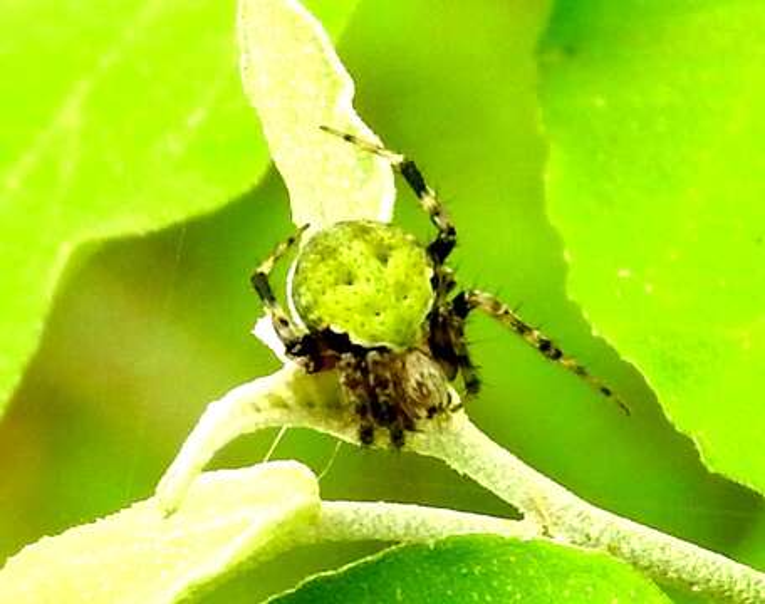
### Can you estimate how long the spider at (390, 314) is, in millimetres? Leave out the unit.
15

